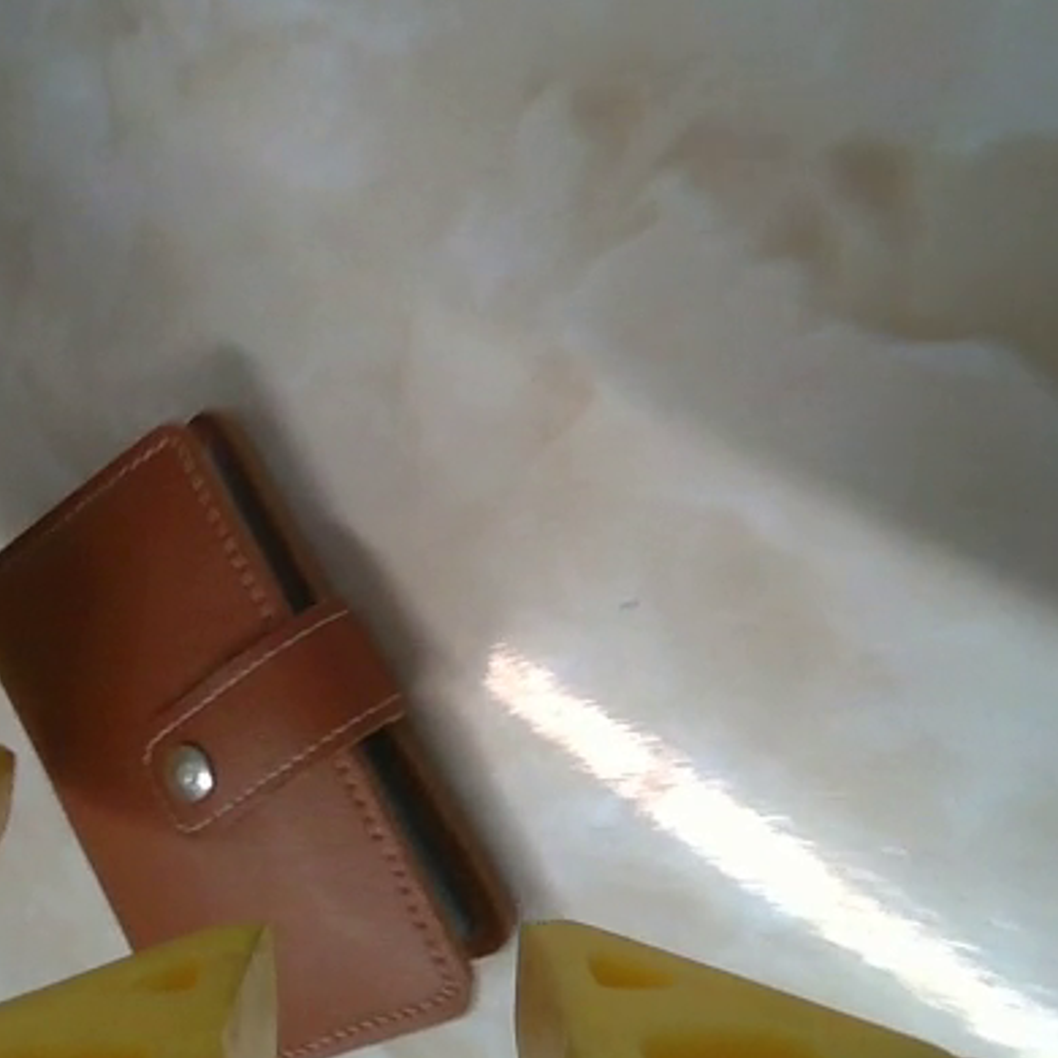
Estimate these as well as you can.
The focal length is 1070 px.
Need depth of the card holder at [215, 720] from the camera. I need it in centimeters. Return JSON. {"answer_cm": 16.9}
